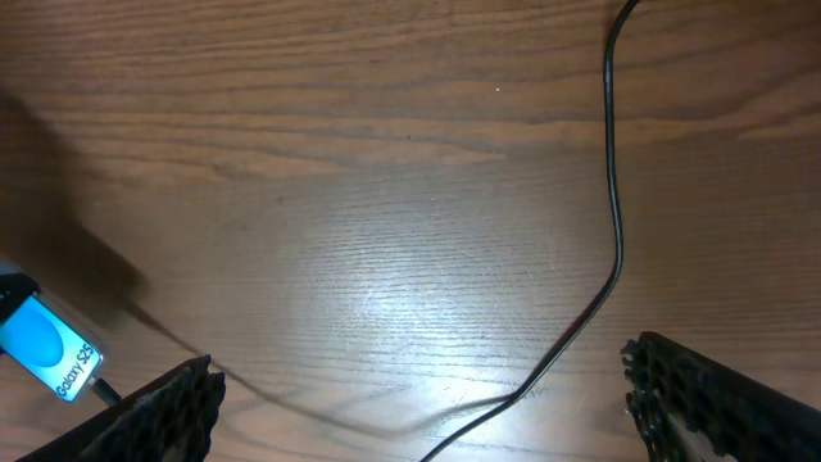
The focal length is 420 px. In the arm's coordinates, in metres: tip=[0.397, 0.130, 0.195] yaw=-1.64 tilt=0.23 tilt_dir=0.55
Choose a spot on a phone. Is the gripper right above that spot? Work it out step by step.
Phone: at (41, 342)
Spot straight below the gripper: (448, 210)
Offset right in the image: about -0.295 m
Offset up in the image: about -0.098 m
Image right, in the arm's axes = (cos(yaw), sin(yaw)) = (cos(-1.64), sin(-1.64)) = (-0.069, -0.998)
Image up, in the arm's axes = (-sin(yaw), cos(yaw)) = (0.998, -0.069)
Move = offset right * image right + offset up * image up = -0.295 * (-0.069, -0.998) + (-0.098) * (0.998, -0.069) = (-0.077, 0.301) m
Goal = tip + move = (0.397, 0.130) + (-0.077, 0.301) = (0.320, 0.431) m
Distance to move = sqrt((-0.077)^2 + 0.301^2) = 0.311 m
Lined up (within 0.02 m)? 0.311 >= 0.02, so no
